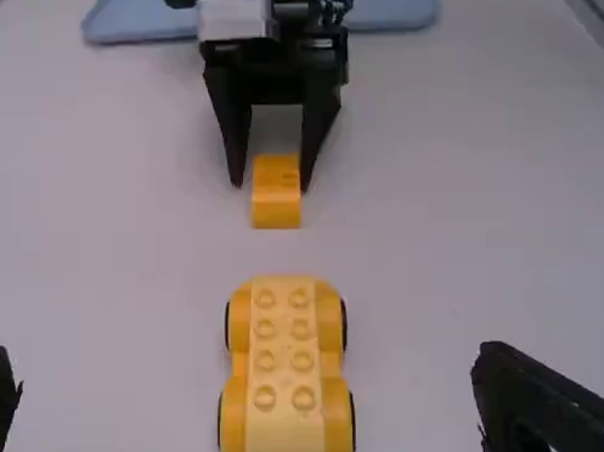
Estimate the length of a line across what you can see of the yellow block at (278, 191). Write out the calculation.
Real size ≈ 3.0 cm
Opposite edges: (253, 191), (299, 191)
Size in pixels = 299 - 253 = 46 px
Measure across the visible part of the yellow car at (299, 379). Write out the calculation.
Real size ≈ 5.0 cm
Opposite edges: (230, 379), (342, 379)
Size in pixels = 342 - 230 = 112 px
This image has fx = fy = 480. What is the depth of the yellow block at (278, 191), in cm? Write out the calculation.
Depth = focal length · real size / size in pixels = 480 · 3.0 / 46 = 31.3 cm
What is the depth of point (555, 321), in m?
0.25
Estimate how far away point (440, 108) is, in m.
0.38
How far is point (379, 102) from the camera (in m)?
0.40
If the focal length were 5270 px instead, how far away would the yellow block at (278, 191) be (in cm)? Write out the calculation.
Depth = focal length · real size / size in pixels = 5270 · 3.0 / 46 = 343.7 cm
